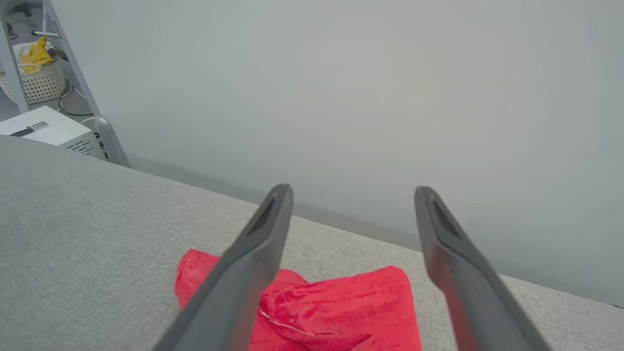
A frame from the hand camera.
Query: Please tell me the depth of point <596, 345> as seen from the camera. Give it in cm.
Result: 25.3 cm
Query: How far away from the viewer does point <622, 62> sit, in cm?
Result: 28.0 cm
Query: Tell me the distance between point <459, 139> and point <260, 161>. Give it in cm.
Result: 35.9 cm
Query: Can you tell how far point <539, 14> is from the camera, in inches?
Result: 11.4 in
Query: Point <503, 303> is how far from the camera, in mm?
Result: 64 mm
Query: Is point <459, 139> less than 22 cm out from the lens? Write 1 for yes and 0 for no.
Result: 0
